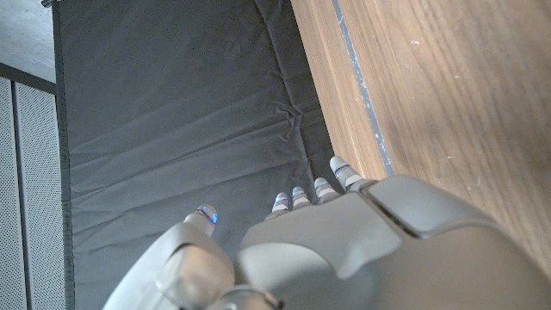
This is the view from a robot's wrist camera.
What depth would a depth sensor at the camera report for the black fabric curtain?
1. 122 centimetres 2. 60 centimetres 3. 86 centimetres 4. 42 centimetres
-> 2
